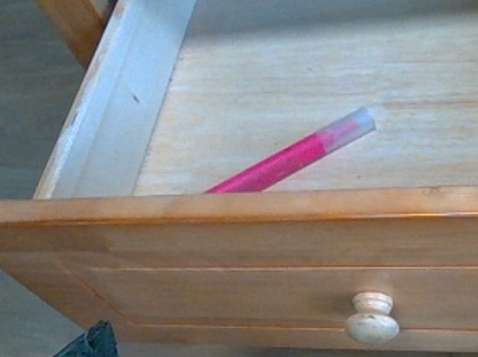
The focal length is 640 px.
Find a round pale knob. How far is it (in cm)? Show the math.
Location: (372, 327)
Edges: (372, 293), (372, 343)
Size in pixels = 343 - 293 = 50 px
Physical size ≈ 2.2 cm
Distance from the camera = focal length × physical size / size in pixels = 640 × 2.2 / 50 = 28.2 cm
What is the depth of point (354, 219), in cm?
24.2
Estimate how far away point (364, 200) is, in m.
0.243
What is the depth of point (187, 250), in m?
0.281
